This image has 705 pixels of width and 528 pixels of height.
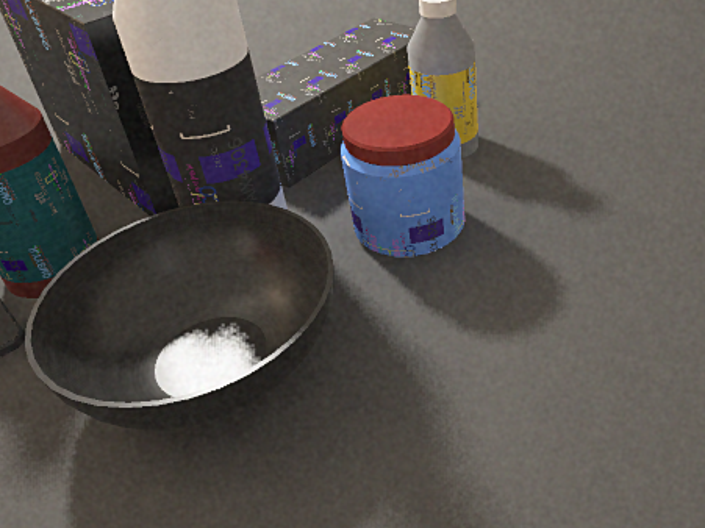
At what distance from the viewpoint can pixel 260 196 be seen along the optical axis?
0.524 m

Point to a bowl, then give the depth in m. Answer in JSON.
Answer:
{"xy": [183, 314], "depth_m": 0.506}

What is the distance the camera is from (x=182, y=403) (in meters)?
0.372

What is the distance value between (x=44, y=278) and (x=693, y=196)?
1.611 feet

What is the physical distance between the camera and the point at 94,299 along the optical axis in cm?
48.4

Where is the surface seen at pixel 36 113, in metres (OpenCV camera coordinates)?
(-0.211, -0.103, 0.506)

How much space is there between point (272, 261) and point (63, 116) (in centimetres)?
29.3

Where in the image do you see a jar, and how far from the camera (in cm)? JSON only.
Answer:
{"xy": [404, 175], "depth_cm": 47.4}

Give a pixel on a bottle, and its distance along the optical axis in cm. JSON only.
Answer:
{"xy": [3, 172], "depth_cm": 49.0}

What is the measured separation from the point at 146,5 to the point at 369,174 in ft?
0.557

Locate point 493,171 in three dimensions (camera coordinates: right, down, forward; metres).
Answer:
(0.121, -0.080, 0.598)

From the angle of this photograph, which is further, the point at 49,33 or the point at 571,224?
the point at 49,33

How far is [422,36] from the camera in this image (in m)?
0.562

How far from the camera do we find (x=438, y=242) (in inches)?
20.33

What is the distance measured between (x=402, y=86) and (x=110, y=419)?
16.64 inches

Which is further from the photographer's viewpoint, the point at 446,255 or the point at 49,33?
the point at 49,33

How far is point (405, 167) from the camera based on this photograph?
475 millimetres

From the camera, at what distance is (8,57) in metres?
0.941

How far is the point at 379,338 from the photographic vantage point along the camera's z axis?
1.539 feet
